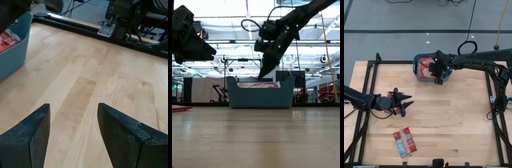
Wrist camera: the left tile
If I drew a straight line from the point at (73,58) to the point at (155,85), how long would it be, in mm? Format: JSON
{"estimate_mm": 243}
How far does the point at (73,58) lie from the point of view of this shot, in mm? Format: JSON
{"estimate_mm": 468}
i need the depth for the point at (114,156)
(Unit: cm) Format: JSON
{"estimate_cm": 8.3}
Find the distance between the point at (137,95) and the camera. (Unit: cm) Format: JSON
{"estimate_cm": 39.1}
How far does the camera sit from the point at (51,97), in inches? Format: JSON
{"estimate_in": 12.5}
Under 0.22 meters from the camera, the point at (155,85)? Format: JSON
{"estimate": false}
